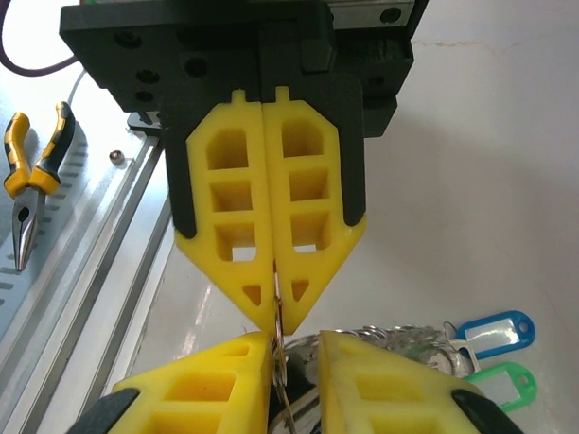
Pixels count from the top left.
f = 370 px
Depth check: is pixel column 45, row 236 in front of pixel column 552, row 369 from the camera's point of view? Answer: no
How far does the camera sit from pixel column 219, row 123? Answer: approx. 0.094 metres
Work out how far pixel column 115, row 337 is from the camera's viewpoint. Answer: approx. 0.234 metres
What's the depth to pixel column 573, row 286? Answer: approx. 0.235 metres
does pixel column 187, row 147 sit closer to the lens than pixel column 557, row 203 does Answer: yes
